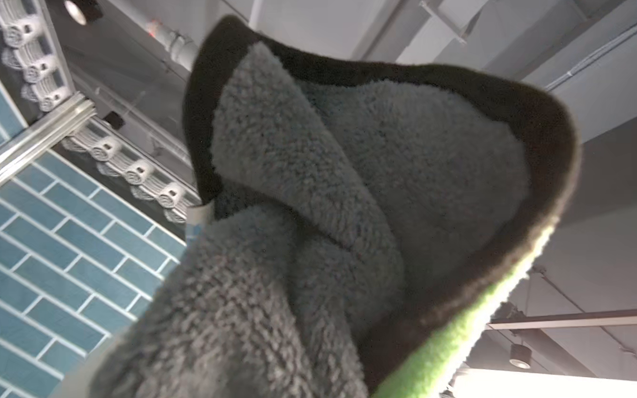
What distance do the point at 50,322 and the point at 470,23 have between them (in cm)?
172.8

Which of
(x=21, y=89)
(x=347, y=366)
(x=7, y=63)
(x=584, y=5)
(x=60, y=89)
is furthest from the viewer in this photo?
(x=584, y=5)

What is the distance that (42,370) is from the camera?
1.802 feet

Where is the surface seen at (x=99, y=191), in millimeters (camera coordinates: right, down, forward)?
(-443, -15, 672)

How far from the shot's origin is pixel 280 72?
0.233 feet

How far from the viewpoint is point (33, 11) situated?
1.623ft

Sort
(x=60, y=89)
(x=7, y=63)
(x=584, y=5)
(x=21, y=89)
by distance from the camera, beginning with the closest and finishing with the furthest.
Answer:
1. (x=7, y=63)
2. (x=21, y=89)
3. (x=60, y=89)
4. (x=584, y=5)

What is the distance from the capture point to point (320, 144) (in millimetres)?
68

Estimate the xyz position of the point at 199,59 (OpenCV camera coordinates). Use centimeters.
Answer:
(-2.6, -2.9, 7.2)

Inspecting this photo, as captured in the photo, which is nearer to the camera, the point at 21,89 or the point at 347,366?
the point at 347,366

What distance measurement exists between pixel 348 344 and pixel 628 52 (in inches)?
73.40

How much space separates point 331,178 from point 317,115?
1.4cm

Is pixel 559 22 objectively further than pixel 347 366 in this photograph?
Yes

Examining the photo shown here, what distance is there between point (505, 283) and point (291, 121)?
54mm

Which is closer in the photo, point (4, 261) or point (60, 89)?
point (4, 261)

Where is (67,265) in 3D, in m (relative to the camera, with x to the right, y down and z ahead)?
(-0.460, 0.114, 0.610)

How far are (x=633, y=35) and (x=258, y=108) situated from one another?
182.2 centimetres

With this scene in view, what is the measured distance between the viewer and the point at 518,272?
0.061 m

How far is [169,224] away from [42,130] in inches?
10.97

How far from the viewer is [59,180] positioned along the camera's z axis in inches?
25.58

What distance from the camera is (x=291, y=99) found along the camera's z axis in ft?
0.230

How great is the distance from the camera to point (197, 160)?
0.239 ft

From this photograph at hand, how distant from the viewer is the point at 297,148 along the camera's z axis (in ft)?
0.224
